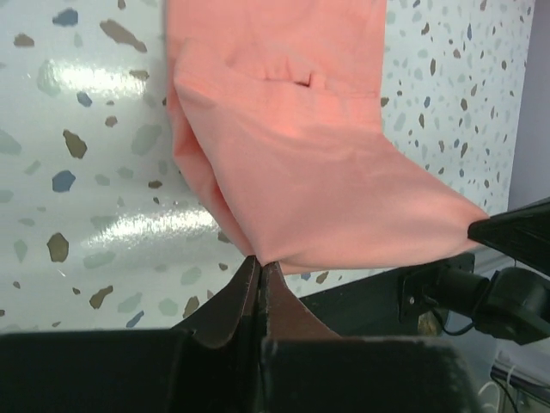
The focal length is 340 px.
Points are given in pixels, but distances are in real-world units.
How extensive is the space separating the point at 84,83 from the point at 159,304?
0.173 metres

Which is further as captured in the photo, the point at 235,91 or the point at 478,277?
the point at 478,277

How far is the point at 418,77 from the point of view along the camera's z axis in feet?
1.383

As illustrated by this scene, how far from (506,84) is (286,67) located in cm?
47.0

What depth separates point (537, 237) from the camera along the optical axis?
0.860ft

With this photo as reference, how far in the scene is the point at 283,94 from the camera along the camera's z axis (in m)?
0.288

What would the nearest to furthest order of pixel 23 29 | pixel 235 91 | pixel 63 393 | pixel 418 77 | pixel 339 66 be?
pixel 63 393
pixel 23 29
pixel 235 91
pixel 339 66
pixel 418 77

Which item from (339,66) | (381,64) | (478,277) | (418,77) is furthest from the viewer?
(478,277)

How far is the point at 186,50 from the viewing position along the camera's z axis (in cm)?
24.3

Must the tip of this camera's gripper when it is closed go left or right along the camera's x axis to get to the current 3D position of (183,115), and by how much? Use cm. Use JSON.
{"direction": "left", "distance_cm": 6.3}

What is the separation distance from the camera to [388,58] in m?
0.385

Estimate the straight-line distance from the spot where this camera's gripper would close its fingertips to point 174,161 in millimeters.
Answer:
150

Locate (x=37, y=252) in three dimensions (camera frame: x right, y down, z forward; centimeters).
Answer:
(-16.1, 2.9, 22.0)

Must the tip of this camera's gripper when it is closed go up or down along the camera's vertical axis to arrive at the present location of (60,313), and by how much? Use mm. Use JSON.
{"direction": "down", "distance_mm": 49}

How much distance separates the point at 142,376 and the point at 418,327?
1.786ft

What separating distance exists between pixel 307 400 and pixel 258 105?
264 mm

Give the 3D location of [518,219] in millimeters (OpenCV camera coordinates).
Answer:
(192, 8, 267)

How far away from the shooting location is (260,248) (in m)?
0.137

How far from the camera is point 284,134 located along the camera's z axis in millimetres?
282

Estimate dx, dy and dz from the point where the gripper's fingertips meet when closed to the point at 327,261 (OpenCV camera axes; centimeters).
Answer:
(3.1, 0.1, 1.1)

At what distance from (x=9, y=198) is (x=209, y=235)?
0.457ft

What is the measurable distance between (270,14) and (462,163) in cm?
38.7

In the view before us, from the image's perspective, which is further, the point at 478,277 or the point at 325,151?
the point at 478,277

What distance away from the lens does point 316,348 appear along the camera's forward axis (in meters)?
0.033

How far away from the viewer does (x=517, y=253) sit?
272 millimetres

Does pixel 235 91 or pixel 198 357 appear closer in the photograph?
pixel 198 357

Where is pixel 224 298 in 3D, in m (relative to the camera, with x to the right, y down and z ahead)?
(-0.016, 0.026, 0.096)
